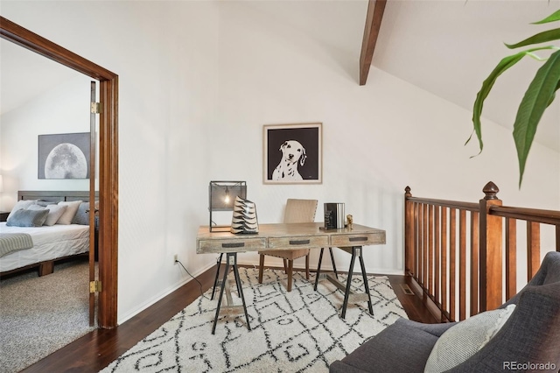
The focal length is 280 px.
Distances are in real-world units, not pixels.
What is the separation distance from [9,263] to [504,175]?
5529 mm

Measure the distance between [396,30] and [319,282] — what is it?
8.52 feet

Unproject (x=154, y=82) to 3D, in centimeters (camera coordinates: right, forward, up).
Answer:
(-115, 262, 95)

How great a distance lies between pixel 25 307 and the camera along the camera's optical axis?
97.3 inches

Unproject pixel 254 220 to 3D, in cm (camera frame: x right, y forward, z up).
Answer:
(-20, 216, -26)

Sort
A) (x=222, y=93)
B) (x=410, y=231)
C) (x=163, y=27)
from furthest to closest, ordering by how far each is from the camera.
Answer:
(x=222, y=93) → (x=410, y=231) → (x=163, y=27)

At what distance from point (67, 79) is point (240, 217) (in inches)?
170

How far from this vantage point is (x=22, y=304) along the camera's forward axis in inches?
100

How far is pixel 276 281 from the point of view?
3.12 meters

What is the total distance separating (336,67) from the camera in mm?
3594

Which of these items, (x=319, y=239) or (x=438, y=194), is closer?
(x=319, y=239)

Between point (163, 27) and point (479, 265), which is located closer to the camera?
point (479, 265)

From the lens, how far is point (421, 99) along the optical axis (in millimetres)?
3352

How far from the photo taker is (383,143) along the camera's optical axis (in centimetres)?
346

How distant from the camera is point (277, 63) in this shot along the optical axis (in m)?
3.75

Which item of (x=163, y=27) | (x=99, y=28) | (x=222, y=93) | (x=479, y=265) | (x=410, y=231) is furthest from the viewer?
(x=222, y=93)

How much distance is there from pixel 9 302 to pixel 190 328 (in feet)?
6.12

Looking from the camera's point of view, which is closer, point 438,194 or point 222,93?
point 438,194

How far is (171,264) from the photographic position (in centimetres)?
290

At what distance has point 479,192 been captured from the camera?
3205 mm

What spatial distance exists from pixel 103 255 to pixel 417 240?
2.91m

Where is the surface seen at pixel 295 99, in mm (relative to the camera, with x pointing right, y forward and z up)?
(199, 3705, 1133)

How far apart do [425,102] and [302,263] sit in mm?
2473
